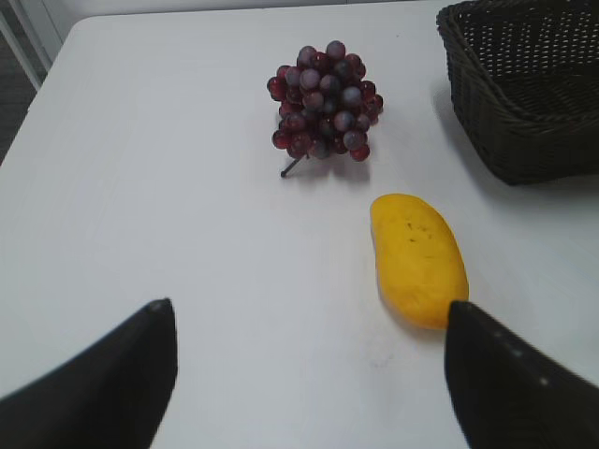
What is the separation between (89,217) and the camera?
44.1 centimetres

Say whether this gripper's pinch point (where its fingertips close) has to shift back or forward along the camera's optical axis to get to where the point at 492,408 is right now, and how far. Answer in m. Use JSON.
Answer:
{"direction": "back", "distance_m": 0.027}

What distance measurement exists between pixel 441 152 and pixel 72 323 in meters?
0.380

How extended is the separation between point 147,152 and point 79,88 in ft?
0.514

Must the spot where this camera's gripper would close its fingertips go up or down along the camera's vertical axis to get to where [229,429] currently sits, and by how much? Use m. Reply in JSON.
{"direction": "down", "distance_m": 0.118}

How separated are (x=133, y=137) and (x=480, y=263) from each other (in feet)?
1.241

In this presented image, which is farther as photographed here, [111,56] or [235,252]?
[111,56]

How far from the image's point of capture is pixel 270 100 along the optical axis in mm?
545

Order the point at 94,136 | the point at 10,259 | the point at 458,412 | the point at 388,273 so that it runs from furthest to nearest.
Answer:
the point at 94,136
the point at 10,259
the point at 388,273
the point at 458,412

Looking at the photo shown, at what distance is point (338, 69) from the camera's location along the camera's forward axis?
16.69 inches

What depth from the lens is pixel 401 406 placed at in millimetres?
327

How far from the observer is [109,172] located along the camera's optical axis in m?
0.478

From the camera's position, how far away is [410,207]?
372mm

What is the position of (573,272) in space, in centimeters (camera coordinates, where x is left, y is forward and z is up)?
(-22.9, 38.8, -5.3)

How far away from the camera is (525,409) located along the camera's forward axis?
80 mm

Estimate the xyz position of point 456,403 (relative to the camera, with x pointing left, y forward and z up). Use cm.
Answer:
(-3.8, 11.2, -4.7)

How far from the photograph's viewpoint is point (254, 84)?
0.565 metres

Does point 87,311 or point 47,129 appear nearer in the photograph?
point 87,311

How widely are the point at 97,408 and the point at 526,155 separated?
396 millimetres

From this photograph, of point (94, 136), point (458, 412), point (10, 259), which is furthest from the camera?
point (94, 136)

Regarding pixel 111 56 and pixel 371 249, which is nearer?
pixel 371 249

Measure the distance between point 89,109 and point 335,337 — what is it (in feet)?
1.293

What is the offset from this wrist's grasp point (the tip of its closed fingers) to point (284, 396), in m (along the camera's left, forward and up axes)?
(0.014, 0.214, -0.100)

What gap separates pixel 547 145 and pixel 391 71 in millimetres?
246

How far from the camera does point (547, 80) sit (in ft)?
1.714

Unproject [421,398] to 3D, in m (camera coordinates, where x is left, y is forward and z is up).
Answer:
(-0.087, 0.330, -0.135)

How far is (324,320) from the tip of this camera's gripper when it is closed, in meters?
0.255
